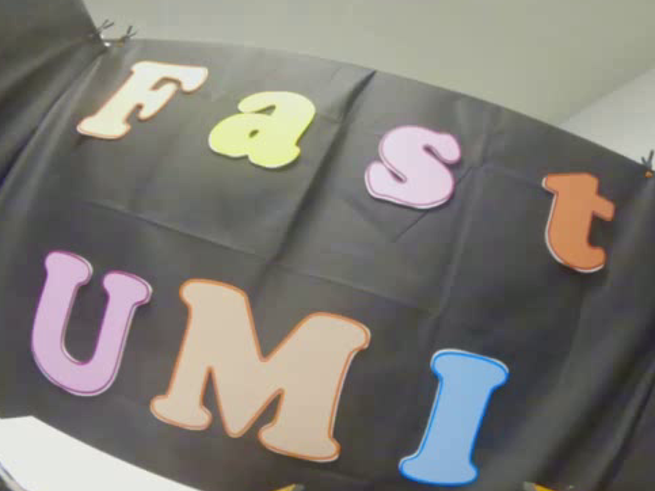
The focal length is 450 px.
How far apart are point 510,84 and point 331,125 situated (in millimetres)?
1429

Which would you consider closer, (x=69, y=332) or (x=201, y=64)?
(x=69, y=332)

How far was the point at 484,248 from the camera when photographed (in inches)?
34.06

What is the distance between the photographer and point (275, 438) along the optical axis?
29.37 inches

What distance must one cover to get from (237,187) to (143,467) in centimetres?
68.5

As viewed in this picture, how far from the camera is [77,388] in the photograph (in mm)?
773

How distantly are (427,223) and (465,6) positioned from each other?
1340 mm

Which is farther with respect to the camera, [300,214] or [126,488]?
[300,214]

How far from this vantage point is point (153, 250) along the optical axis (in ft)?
2.864

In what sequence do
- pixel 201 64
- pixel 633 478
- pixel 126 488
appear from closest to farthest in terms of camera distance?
pixel 126 488 → pixel 633 478 → pixel 201 64

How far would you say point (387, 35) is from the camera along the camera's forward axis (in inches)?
72.25

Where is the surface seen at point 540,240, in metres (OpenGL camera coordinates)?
(0.456, 0.022, -0.863)

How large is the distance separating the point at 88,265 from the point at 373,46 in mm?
1711

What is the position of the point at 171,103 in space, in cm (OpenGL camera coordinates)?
(-40.1, 40.6, -99.5)

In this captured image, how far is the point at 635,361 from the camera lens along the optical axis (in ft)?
2.505

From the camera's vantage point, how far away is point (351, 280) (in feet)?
2.822

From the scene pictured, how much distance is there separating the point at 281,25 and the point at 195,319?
5.670 feet

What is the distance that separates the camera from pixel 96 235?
0.881 m

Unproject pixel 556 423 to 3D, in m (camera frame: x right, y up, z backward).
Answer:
(0.465, -0.414, -0.738)

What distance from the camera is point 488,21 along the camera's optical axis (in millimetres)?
1585

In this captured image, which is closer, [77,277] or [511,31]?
[77,277]

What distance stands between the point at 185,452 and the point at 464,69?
2.090m

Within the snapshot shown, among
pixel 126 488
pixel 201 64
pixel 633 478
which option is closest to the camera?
pixel 126 488
